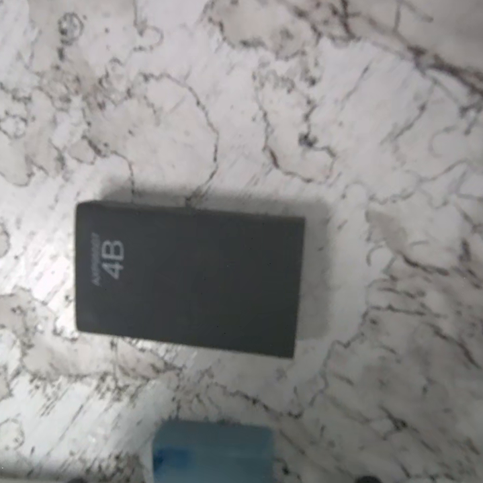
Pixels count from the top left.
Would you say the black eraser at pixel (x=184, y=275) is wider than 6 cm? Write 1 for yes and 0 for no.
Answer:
0
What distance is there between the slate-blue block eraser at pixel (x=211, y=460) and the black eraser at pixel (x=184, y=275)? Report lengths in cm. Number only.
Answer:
3.7
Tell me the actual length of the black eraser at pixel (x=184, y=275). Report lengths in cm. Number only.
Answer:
4.4
